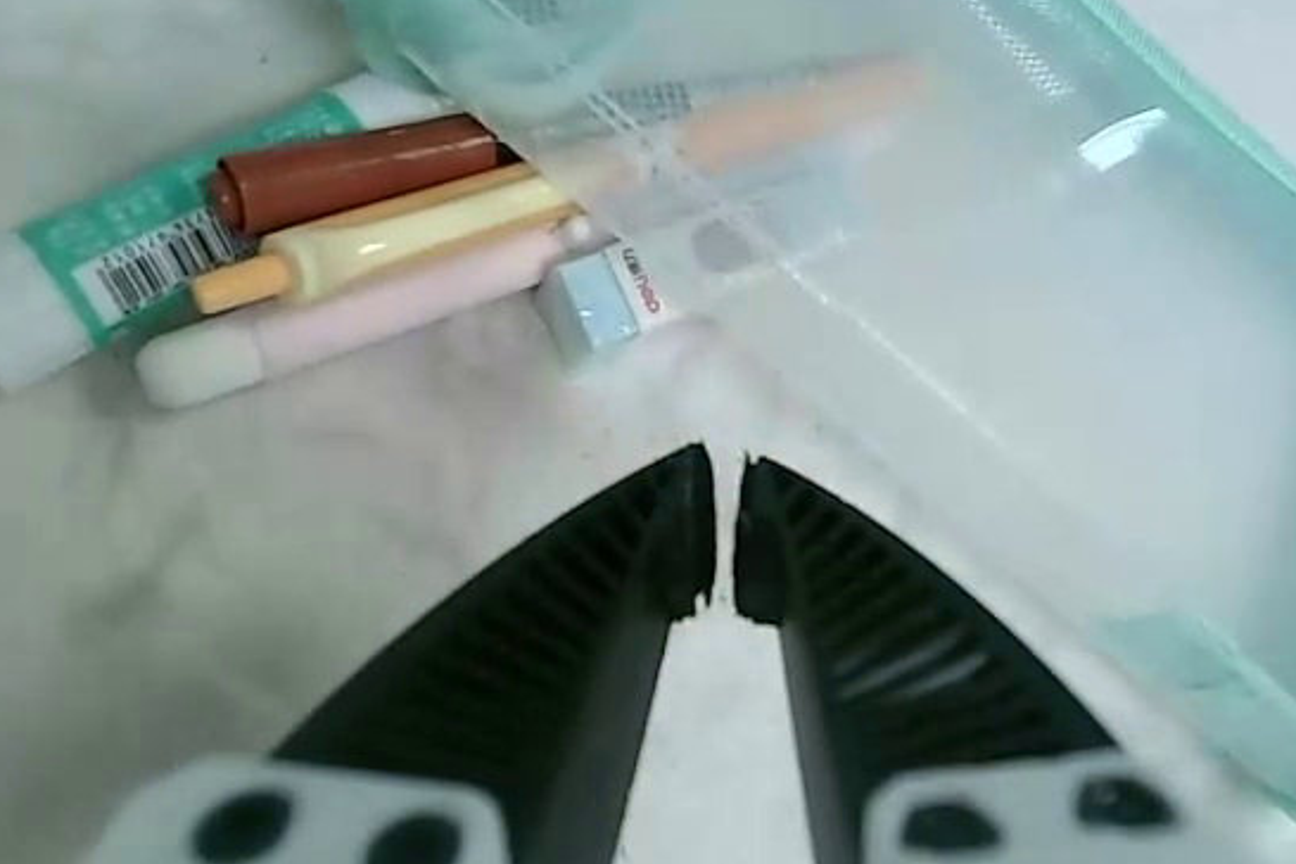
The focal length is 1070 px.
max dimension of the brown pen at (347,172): 1.6 inches
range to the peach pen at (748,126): 8.4 inches
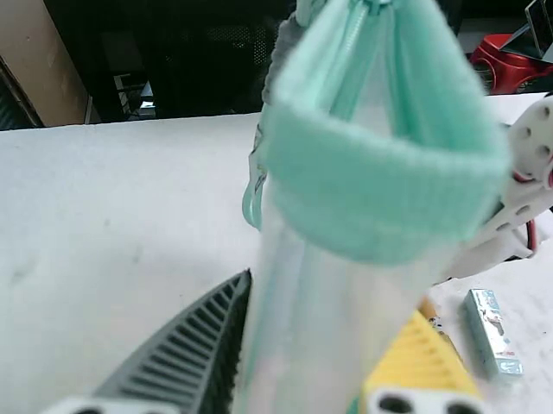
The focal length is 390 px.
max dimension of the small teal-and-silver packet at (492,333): 2.2 inches
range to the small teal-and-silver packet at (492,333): 9.6 inches
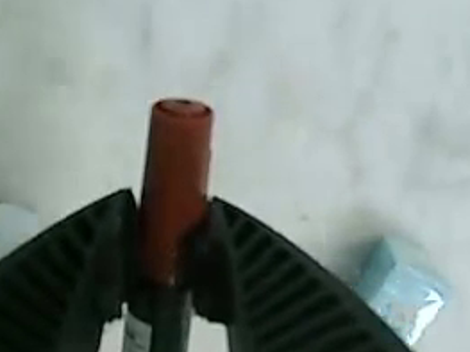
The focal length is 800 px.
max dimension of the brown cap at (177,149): 1.2 inches
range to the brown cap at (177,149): 5.0 inches
